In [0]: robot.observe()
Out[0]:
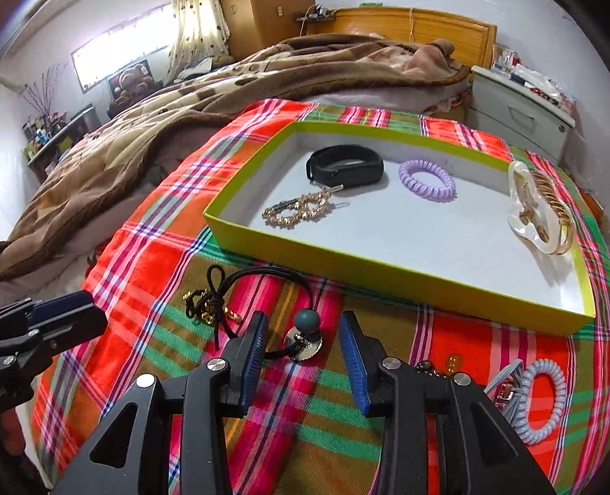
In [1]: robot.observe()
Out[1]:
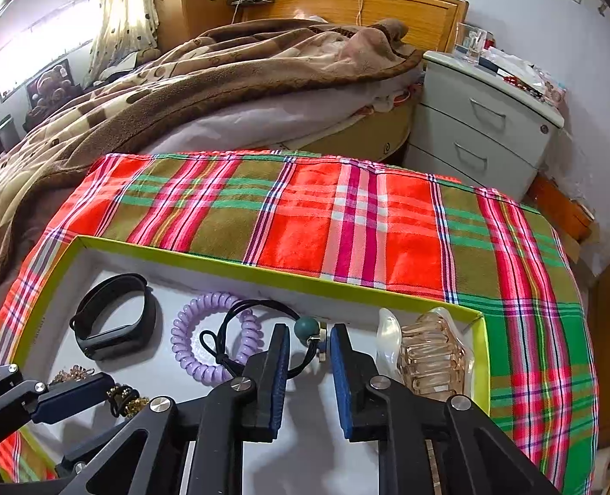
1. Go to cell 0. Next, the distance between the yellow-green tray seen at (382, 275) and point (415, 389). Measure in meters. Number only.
0.060
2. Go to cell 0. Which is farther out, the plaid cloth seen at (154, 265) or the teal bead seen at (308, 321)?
plaid cloth
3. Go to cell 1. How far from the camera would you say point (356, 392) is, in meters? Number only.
0.070
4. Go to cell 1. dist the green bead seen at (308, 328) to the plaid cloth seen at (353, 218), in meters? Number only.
0.091
